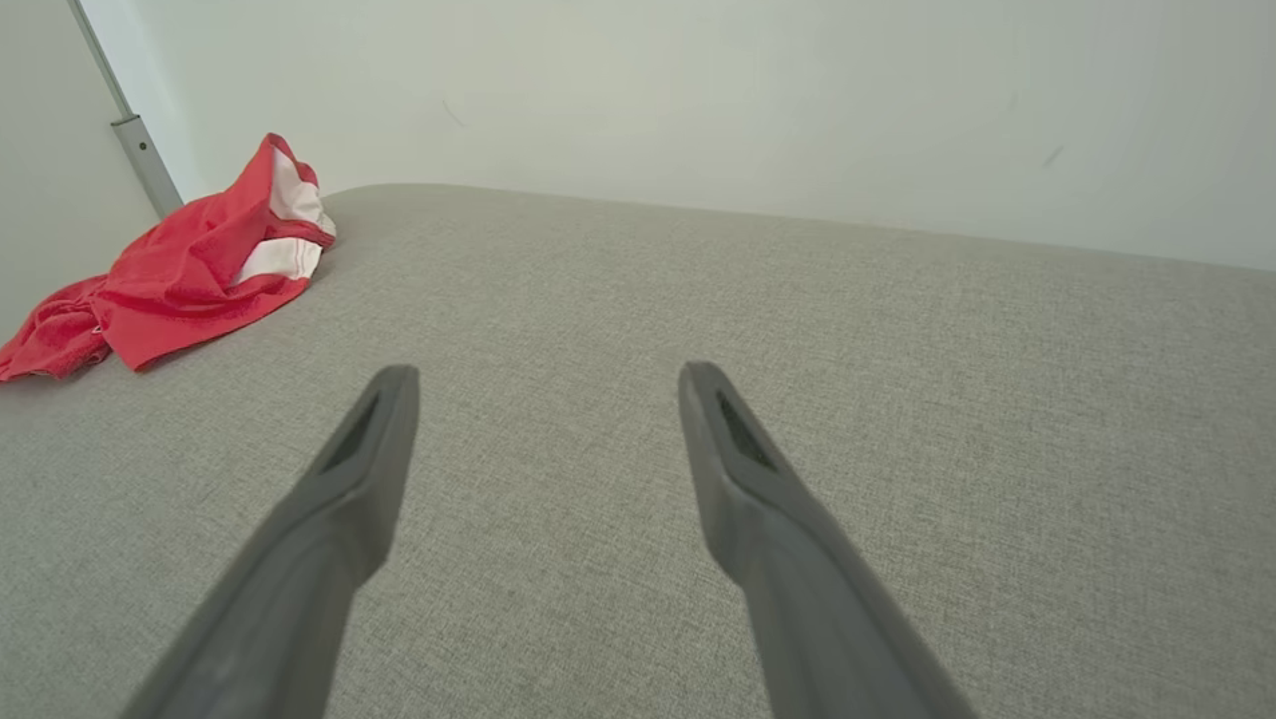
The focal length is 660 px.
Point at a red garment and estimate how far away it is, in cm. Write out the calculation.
Location: (170, 299)
Edge pixels: (62, 378), (317, 190)
Size in pixels = sqrt((317 - 62)^2 + (378 - 190)^2) = 317 px
True size ≈ 19.1 cm
Distance = focal length * true size / size in pixels = 660 * 19.1 / 317 = 39.8 cm
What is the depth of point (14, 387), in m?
0.400
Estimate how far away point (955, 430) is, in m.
0.230
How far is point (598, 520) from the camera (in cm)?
22.4
